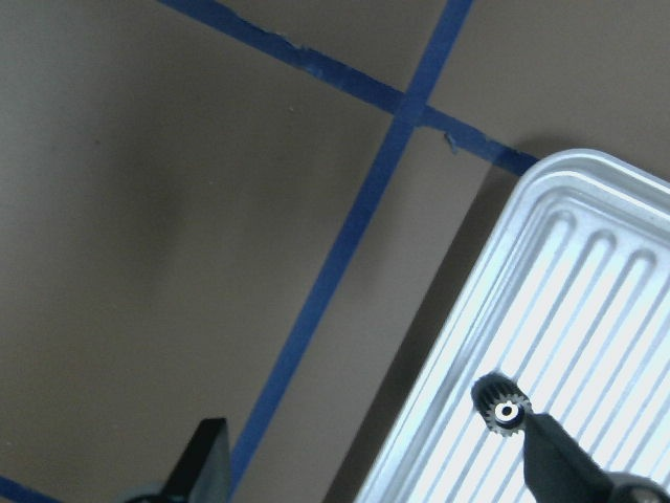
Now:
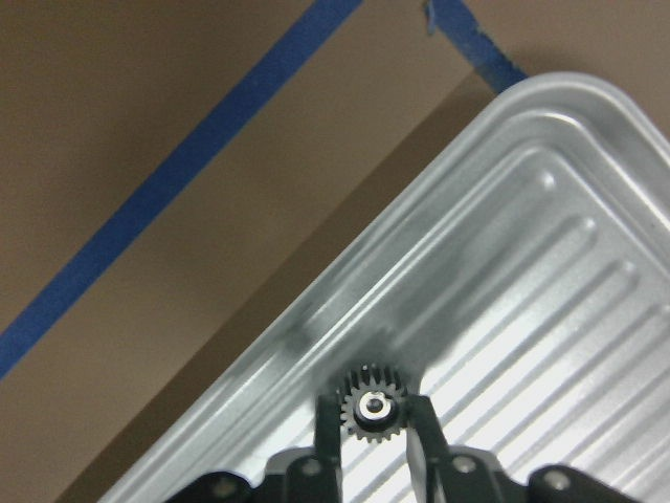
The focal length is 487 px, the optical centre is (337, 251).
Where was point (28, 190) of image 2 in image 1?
[230, 341]
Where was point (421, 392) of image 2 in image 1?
[531, 384]
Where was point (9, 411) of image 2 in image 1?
[261, 487]
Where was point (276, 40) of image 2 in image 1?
[358, 192]
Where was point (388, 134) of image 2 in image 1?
[450, 224]
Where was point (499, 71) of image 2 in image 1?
[509, 160]
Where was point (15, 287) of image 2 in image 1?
[240, 405]
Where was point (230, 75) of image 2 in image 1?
[336, 224]
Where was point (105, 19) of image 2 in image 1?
[245, 218]
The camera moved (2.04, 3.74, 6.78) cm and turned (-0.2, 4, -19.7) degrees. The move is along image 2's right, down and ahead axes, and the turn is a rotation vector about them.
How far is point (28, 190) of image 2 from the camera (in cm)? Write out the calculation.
Match in image 1: (230, 341)
Lens distortion: small
With the camera's turn undone = (230, 341) rotated by (0.2, -4, 19.7) degrees = (170, 293)
Disparity in x = 170 − 28 = 142 px
Pixels from centre = 170 − 337 = -167 px
Depth = (focal length × move right − pixels from centre × move ahead) ÷ disparity = (487 × 2.04 − (-167) × 6.78) ÷ 142 = (993.48 − (-1132.26)) ÷ 142 = 2125.74 ÷ 142 = 15.0 cm
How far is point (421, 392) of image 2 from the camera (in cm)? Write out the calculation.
Match in image 1: (531, 384)
Lens distortion: small
With the camera's turn undone = (531, 384) rotated by (0.2, -4, 19.7) degrees = (439, 430)
Disparity in y = 430 − 392 = 38 px
Pixels from centre = 430 − 251 = 179 px
Depth = (focal length × move down − pixels from centre × move ahead) ÷ disparity = (487 × 3.74 − 179 × 6.78) ÷ 38 = (1821.38 − 1213.62) ÷ 38 = 607.76 ÷ 38 = 16.0 cm
